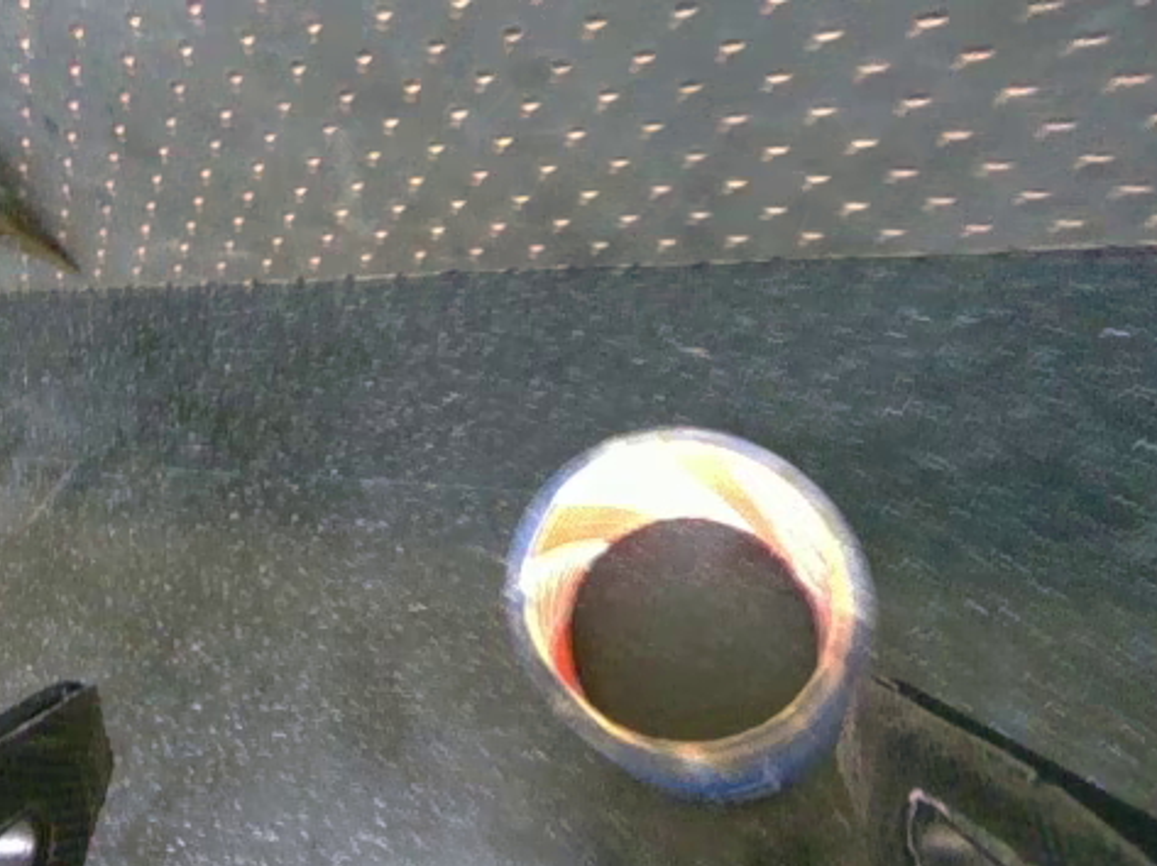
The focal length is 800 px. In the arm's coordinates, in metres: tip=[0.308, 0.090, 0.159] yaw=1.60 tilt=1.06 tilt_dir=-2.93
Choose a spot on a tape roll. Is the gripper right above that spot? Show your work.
Tape roll: pixel (691, 749)
Going straight down, the gripper lands at: (644, 826)
Offset right in the image ~ 0.017 m
Offset up in the image ~ 0.011 m
Image right, in the arm's axes = (cos(yaw), sin(yaw)) = (cos(1.60), sin(1.60)) = (-0.029, 1.000)
Image up, in the arm's axes = (-sin(yaw), cos(yaw)) = (-1.000, -0.029)
Move = offset right * image right + offset up * image up = 0.017 * (-0.029, 1.000) + 0.011 * (-1.000, -0.029) = (-0.011, 0.017) m
Target = tip + move = (0.308, 0.090) + (-0.011, 0.017) = (0.297, 0.107) m
Distance to move = sqrt((-0.011)**2 + 0.017**2) = 0.02025 m
Lined up (within 0.02 m)? 0.02025 >= 0.02, so no
